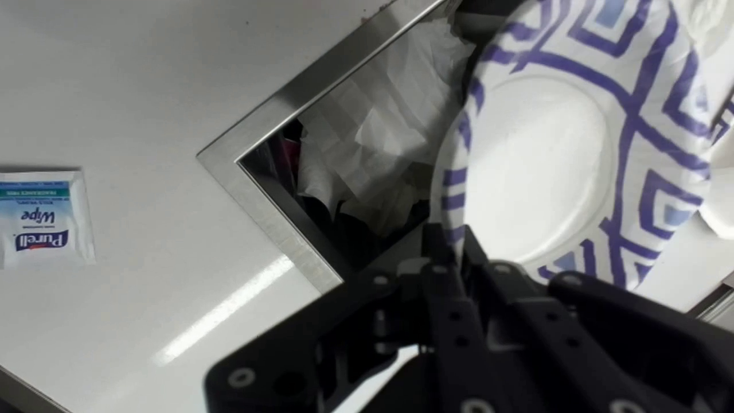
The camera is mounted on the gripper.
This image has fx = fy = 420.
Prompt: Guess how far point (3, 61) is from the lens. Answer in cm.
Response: 22.3 centimeters

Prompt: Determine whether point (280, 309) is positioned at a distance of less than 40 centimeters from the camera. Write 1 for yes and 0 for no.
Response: 1

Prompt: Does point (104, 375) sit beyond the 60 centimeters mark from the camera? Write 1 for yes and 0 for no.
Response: 0

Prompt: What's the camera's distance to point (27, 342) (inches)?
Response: 10.6 inches

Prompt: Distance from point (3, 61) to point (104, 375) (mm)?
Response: 204 millimeters

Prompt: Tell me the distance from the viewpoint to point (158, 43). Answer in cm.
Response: 23.6 centimeters

